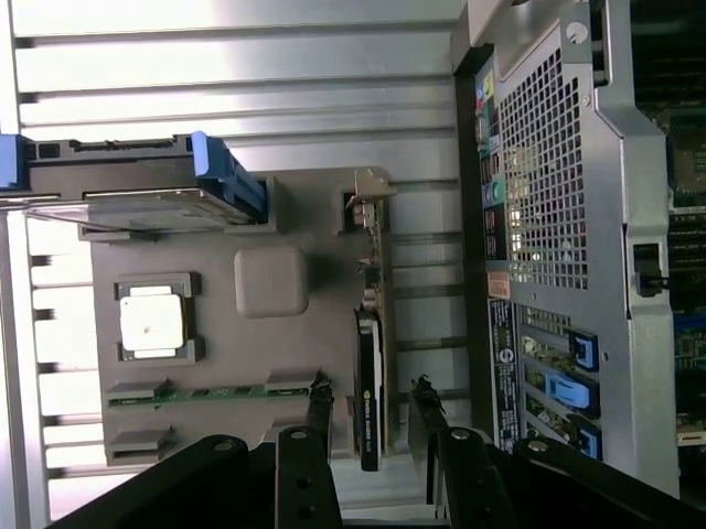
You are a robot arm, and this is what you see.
Pixel (584, 147) or pixel (502, 302): which one is farther away from the camera?
Pixel (502, 302) sits farther back.

How far away from the viewer does pixel (695, 148) sit?
About 31 centimeters from the camera.

the depth at pixel (532, 227)?
Estimated at 24 centimeters.

What's the z-distance of pixel (637, 74) from the camera?
Around 31 centimeters.

Give me the depth of pixel (276, 194).
It's about 28 centimeters away.

Give me the range from the camera to pixel (163, 493).
Roughly 8 centimeters from the viewpoint.

